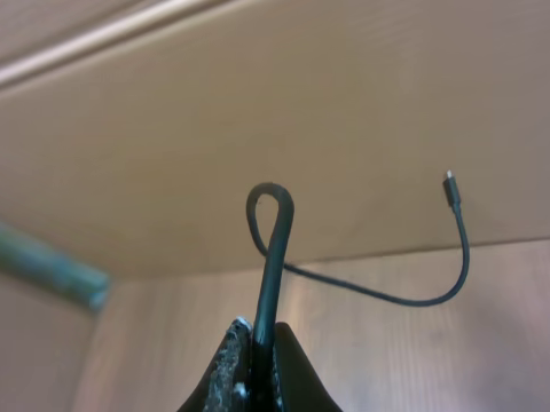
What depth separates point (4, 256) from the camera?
0.56 meters

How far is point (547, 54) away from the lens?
256 mm

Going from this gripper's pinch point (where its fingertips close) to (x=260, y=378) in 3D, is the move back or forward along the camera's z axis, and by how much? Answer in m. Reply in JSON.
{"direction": "back", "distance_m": 0.022}

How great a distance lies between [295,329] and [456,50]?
419mm

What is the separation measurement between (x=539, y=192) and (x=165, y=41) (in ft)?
1.30

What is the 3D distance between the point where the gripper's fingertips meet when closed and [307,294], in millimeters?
482

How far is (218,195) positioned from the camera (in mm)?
431

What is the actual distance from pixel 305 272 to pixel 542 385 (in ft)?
1.03

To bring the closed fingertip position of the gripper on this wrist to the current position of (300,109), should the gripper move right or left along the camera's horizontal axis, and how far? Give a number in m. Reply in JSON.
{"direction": "right", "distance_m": 0.023}

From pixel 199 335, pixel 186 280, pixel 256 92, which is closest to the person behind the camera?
pixel 256 92

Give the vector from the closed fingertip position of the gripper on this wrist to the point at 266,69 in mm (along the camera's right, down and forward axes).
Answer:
(-5, -136, 180)

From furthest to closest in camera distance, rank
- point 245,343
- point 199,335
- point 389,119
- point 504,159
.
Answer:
point 199,335, point 504,159, point 389,119, point 245,343

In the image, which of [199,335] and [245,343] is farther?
[199,335]

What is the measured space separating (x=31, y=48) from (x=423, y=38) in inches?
10.99

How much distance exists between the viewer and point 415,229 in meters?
0.48

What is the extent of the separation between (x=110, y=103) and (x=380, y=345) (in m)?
0.43

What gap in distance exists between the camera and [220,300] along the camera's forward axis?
62.1 cm

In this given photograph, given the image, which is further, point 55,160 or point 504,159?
point 55,160

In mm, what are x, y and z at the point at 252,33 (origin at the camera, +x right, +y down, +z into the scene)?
(-15, -117, 250)

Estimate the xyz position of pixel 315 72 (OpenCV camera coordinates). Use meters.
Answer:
(0.030, -0.099, 0.276)

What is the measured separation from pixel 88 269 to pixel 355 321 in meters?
0.49

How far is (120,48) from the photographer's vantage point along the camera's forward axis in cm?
26.5

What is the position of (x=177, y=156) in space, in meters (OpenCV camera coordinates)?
(-0.098, -0.050, 0.372)

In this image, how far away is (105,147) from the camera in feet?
1.20

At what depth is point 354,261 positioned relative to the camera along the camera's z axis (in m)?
0.56

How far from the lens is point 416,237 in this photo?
1.652 ft

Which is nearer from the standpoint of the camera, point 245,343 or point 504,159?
point 245,343
